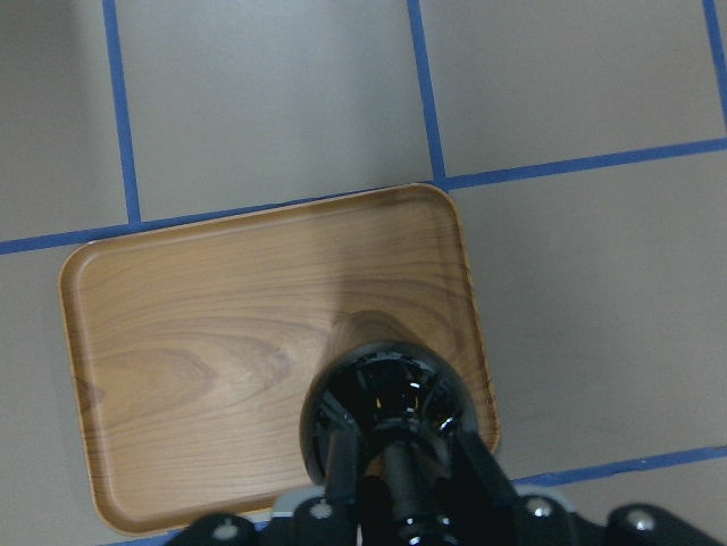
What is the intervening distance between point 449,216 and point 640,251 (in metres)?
0.158

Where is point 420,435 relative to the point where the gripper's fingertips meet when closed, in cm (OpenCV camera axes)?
(0.5, -0.7, 0.6)

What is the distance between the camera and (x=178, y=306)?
1.351 ft

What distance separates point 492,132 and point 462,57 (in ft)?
0.218

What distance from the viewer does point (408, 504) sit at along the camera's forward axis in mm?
123

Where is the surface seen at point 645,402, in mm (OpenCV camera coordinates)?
(221, 104, 418)

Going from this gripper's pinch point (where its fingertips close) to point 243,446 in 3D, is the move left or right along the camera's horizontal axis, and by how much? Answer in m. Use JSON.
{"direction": "left", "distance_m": 0.109}

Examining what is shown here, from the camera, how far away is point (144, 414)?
407mm

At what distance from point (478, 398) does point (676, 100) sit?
0.293m

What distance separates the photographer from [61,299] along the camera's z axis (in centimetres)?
40.5

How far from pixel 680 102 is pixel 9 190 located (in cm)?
54.8

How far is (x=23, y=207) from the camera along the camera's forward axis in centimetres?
41.5

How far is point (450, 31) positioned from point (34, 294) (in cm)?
39.3

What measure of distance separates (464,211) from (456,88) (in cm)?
10.1

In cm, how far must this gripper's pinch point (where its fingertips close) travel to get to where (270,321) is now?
26.8

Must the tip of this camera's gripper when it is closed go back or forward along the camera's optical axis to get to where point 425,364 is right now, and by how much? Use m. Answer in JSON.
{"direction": "forward", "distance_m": 0.036}

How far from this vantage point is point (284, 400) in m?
0.410

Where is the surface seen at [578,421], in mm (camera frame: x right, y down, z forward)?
(167, 118, 416)

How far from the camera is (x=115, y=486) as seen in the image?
1.326ft

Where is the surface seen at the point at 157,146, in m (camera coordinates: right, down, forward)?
(-0.169, -0.100, 0.420)

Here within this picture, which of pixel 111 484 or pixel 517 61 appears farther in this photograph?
pixel 517 61

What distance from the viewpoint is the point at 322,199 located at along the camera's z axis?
417 millimetres

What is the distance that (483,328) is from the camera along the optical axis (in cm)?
41.8
